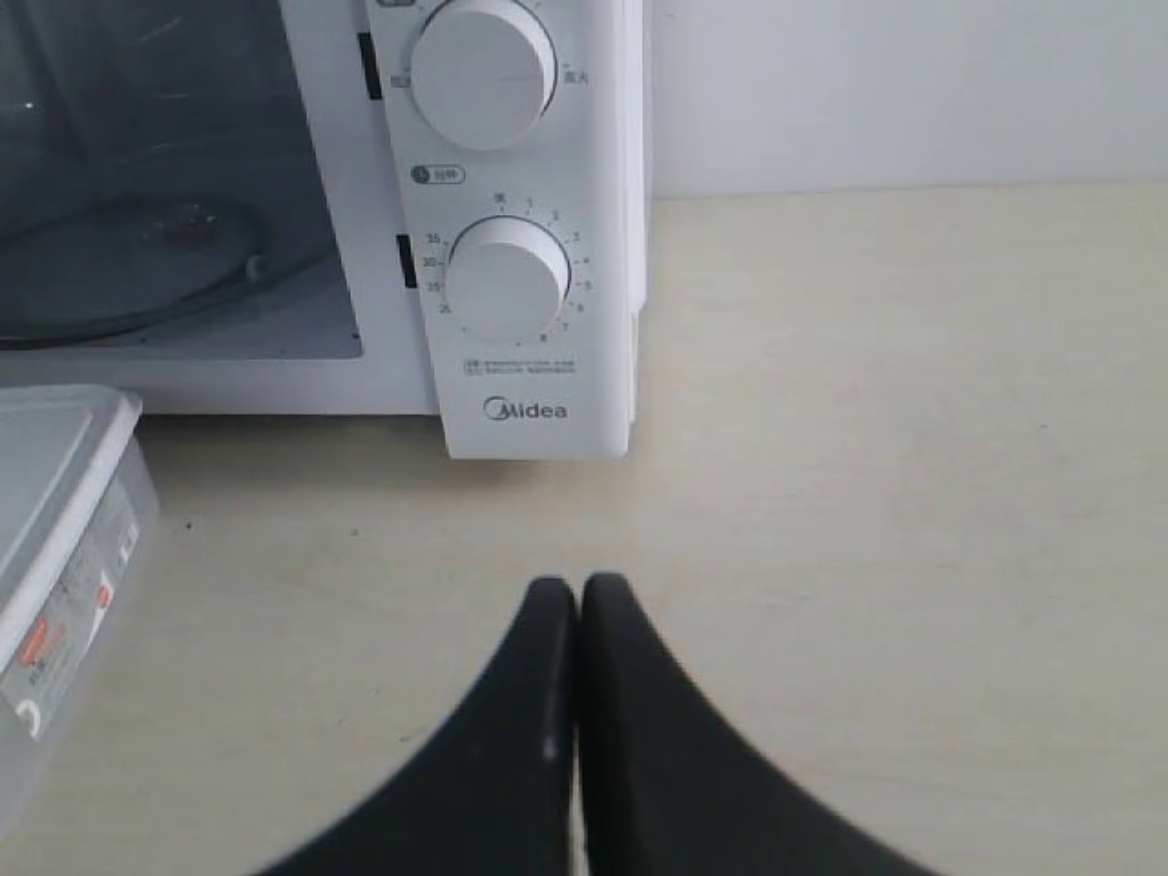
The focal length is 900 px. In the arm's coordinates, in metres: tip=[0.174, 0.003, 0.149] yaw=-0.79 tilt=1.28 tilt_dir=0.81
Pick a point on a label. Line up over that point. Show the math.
Label: pixel (39, 676)
Where the gripper would land: below the image
Error right in the image ~ -0.206 m
Error up in the image ~ 0.127 m
Image right, in the arm's axes = (cos(yaw), sin(yaw)) = (cos(-0.79), sin(-0.79)) = (0.704, -0.710)
Image up, in the arm's axes = (-sin(yaw), cos(yaw)) = (0.710, 0.704)
Move = error right * image right + error up * image up = -0.206 * (0.704, -0.710) + 0.127 * (0.710, 0.704) = (-0.055, 0.236) m
Goal = tip + move = (0.174, 0.003) + (-0.055, 0.236) = (0.119, 0.239) m
Length of the move = sqrt((-0.055)**2 + 0.236**2) = 0.242 m
Lined up already (within 0.02 m)? 0.242 >= 0.02, so no
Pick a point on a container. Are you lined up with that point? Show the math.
Container: pixel (79, 502)
Where the gripper would land: below the image
Error right in the image ~ -0.187 m
Error up in the image ~ 0.162 m
Image right, in the arm's axes = (cos(yaw), sin(yaw)) = (cos(-0.79), sin(-0.79)) = (0.704, -0.710)
Image up, in the arm's axes = (-sin(yaw), cos(yaw)) = (0.710, 0.704)
Move = error right * image right + error up * image up = -0.187 * (0.704, -0.710) + 0.162 * (0.710, 0.704) = (-0.017, 0.247) m
Goal = tip + move = (0.174, 0.003) + (-0.017, 0.247) = (0.157, 0.250) m
Length of the move = sqrt((-0.017)**2 + 0.247**2) = 0.248 m
Lined up (within 0.02 m)? 0.248 >= 0.02, so no
